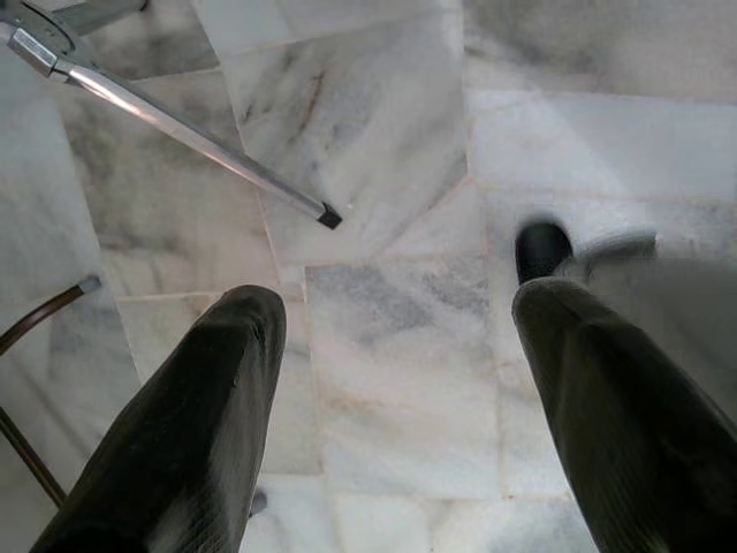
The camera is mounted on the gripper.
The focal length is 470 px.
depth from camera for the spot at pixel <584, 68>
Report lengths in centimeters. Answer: about 57.6 cm
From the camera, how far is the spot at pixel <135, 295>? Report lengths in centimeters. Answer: about 79.6 cm
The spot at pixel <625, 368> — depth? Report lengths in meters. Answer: about 0.066 m
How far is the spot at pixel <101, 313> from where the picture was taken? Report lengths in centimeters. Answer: about 82.4 cm
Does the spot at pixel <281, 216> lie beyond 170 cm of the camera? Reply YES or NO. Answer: NO
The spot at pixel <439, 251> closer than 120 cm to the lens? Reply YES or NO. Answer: YES
